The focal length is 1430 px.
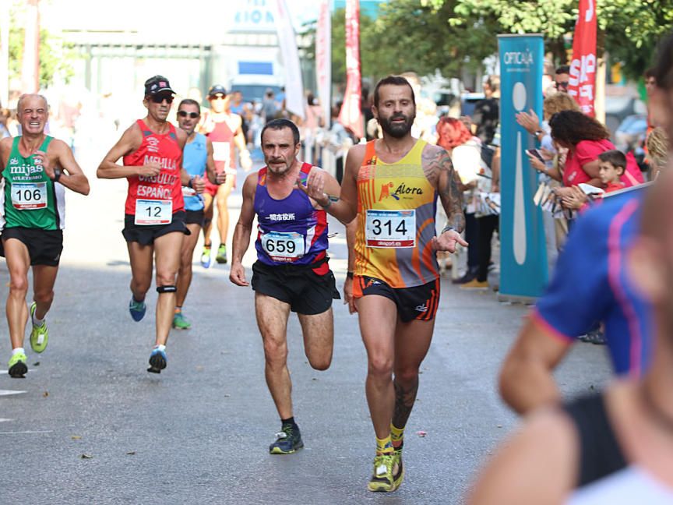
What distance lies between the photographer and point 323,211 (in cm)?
801

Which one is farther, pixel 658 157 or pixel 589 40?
pixel 589 40

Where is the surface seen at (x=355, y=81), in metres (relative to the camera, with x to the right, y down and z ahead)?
(0.31, -2.75, 23.01)

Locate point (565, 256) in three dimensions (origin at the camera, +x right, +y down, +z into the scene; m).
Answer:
(0.44, 0.01, 2.71)

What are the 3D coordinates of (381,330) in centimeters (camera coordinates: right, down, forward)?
(21, 37, 671)

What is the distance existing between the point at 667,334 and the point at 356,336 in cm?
1030

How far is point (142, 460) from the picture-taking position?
7.37 metres

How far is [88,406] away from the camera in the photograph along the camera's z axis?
894cm

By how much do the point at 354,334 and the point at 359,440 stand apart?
4279mm

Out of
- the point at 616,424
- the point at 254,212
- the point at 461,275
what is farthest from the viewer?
the point at 461,275

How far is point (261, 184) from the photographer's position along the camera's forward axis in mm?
7954

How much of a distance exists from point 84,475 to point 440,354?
15.1 feet

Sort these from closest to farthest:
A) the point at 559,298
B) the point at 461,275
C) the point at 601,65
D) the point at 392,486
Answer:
1. the point at 559,298
2. the point at 392,486
3. the point at 461,275
4. the point at 601,65

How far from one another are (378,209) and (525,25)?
52.4 feet

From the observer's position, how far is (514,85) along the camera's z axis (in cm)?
1386

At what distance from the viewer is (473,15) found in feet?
82.4

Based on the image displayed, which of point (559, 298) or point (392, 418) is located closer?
point (559, 298)

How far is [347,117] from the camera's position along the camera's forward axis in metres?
22.8

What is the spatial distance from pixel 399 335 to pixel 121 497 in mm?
1531

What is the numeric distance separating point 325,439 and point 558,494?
6181 mm

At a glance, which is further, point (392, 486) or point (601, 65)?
point (601, 65)

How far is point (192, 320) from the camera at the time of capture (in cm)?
1297

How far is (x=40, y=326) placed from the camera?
10.6m
